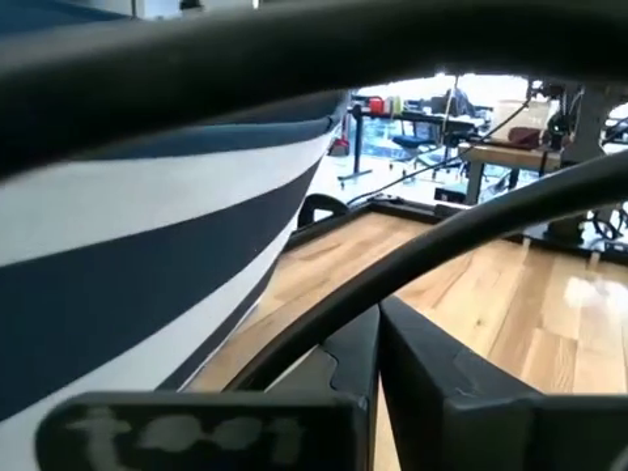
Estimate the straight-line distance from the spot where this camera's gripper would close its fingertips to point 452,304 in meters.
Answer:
0.446

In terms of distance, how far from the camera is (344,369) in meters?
0.066

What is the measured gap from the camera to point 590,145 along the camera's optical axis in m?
0.645

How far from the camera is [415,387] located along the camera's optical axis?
0.071 m

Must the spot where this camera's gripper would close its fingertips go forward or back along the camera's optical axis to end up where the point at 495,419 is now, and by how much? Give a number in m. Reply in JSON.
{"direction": "back", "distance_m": 0.065}

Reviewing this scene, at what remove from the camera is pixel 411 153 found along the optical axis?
5429 millimetres

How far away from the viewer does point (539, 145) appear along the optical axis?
6.660 ft

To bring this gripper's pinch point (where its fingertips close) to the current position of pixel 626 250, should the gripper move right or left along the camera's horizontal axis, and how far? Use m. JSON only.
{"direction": "right", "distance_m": 0.507}

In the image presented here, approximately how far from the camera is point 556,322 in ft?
1.587

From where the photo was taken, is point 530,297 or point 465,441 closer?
point 465,441

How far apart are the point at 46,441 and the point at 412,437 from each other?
2.31 inches

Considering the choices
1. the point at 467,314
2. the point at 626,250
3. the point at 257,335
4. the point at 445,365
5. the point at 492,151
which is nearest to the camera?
the point at 445,365

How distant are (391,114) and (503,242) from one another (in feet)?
13.707

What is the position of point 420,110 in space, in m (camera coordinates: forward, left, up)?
(4.530, -1.160, 1.354)

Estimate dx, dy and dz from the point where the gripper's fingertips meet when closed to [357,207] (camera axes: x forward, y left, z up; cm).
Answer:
(74.4, -7.2, 7.6)

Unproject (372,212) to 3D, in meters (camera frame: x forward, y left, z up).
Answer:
(0.882, -0.123, 0.048)

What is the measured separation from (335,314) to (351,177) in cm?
502.9

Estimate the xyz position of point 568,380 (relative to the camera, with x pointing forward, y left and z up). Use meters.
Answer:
(0.385, -0.243, -0.138)

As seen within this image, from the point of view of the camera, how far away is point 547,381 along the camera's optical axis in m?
0.382

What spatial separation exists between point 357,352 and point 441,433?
19 mm

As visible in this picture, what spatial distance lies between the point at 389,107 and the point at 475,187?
9.171 ft

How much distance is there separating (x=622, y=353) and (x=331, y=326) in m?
0.485

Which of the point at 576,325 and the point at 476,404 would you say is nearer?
the point at 476,404

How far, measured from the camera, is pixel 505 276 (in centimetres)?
60.6

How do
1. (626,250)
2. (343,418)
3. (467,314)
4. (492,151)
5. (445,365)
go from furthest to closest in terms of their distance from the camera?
(492,151), (626,250), (467,314), (445,365), (343,418)

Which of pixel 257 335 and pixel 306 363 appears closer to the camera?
pixel 306 363

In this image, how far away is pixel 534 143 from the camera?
83.16 inches
